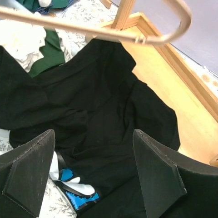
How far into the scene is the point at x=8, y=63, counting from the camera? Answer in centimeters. 29.3 centimeters
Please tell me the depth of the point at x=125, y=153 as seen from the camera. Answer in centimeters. 44.3 centimeters
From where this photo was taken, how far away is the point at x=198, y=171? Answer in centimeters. 6.7 centimeters
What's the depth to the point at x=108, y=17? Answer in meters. 0.683 meters
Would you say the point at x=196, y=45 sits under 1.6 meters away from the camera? Yes
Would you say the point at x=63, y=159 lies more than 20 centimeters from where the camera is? Yes
